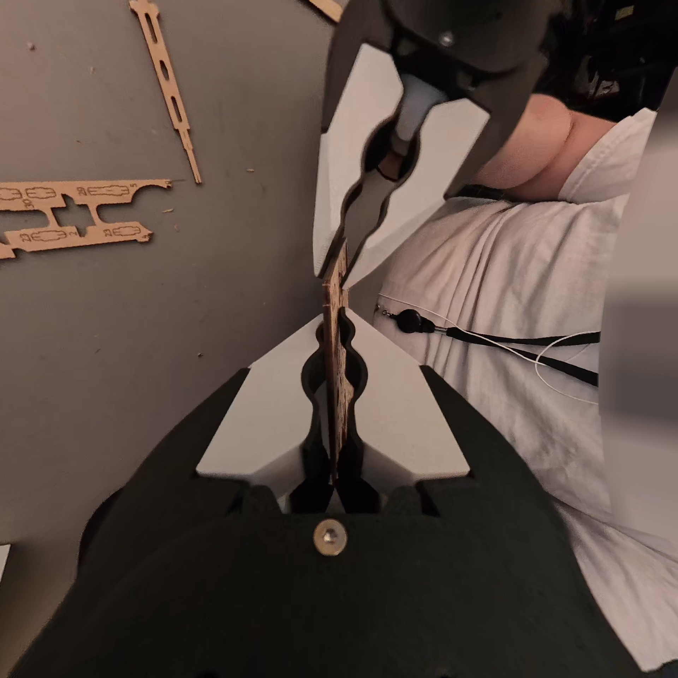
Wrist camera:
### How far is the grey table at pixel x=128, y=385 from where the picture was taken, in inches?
Estimated at 7.0 inches.

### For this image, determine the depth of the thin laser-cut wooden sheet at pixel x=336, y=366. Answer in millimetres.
About 118 millimetres from the camera.

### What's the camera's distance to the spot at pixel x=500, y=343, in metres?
Estimated at 0.331 metres.

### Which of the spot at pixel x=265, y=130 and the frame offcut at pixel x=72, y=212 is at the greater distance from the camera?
The spot at pixel x=265, y=130.

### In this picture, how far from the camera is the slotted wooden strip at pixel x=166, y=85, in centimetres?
It's roughly 14.6 centimetres from the lens.

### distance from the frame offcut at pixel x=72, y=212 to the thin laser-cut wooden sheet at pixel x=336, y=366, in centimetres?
Just about 15.2 centimetres.

